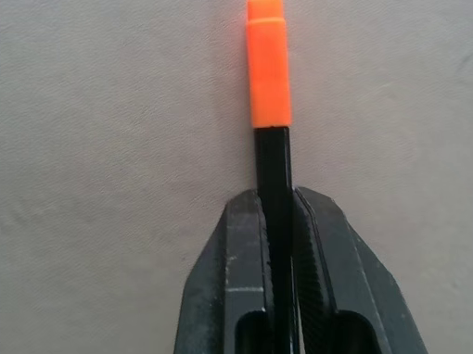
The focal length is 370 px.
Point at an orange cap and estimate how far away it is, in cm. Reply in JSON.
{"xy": [267, 59], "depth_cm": 9.7}
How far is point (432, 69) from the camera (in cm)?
10.7
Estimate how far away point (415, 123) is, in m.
0.108
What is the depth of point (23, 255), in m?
0.103
